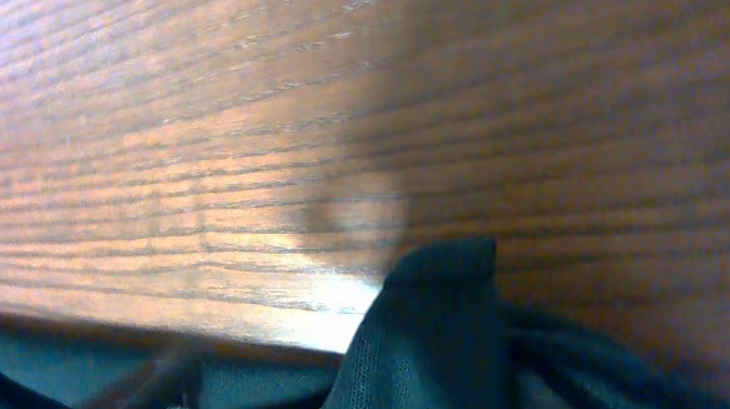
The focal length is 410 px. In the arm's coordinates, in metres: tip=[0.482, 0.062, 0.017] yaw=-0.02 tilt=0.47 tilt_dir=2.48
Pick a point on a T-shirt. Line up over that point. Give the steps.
T-shirt: at (440, 335)
Where the gripper would land: (350, 365)
Gap right in the image ≈ 0.021 m
Gap up in the image ≈ 0.010 m
Image right, in the arm's axes = (cos(yaw), sin(yaw)) = (cos(-0.02), sin(-0.02)) = (1.000, -0.020)
Image up, in the arm's axes = (-sin(yaw), cos(yaw)) = (0.020, 1.000)
Move = gap right × image right + gap up × image up = 0.021 × (1.000, -0.020) + 0.010 × (0.020, 1.000) = (0.021, 0.010) m
New position = tip + move = (0.482, 0.062) + (0.021, 0.010) = (0.503, 0.072) m
Distance to move = √(0.021² + 0.010²) = 0.023 m
Lined up to begin with (within 0.02 m)? 0.023 ≥ 0.02, so no
